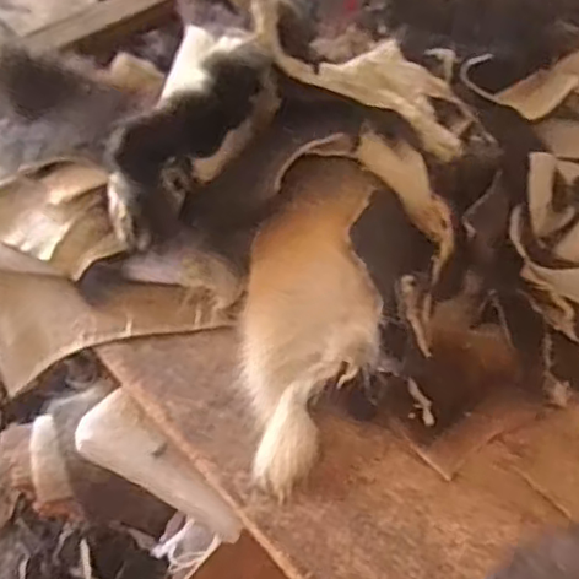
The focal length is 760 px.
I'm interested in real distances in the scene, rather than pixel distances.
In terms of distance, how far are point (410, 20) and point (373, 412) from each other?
334 millimetres

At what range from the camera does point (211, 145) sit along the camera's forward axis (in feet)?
1.76

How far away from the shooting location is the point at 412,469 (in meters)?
0.48

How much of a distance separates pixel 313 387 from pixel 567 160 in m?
0.28

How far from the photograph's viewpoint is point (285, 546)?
1.490 feet

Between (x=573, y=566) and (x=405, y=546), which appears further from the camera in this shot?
(x=405, y=546)

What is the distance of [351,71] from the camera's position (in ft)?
1.87

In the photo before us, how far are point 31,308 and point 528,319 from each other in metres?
0.37

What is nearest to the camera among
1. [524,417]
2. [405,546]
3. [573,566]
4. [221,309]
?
[573,566]

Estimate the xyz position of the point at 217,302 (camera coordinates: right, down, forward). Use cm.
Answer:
(-4.9, 1.0, 56.2)

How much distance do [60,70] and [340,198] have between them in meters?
0.31

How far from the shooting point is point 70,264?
1.977 ft

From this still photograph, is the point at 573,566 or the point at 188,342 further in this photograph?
the point at 188,342

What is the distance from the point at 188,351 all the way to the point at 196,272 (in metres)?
0.06

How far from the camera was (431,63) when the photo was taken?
1.890ft

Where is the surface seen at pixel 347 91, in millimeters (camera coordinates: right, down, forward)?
(42, -138, 534)

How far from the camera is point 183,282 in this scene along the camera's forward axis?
1.911ft

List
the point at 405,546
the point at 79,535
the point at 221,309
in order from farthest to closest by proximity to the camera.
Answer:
the point at 79,535
the point at 221,309
the point at 405,546

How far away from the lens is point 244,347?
52.7 centimetres

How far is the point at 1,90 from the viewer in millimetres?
663

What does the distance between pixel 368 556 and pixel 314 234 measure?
0.21m

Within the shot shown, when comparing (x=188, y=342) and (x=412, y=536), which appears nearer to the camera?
(x=412, y=536)

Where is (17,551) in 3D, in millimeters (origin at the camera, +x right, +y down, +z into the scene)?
(-463, 459, 1418)
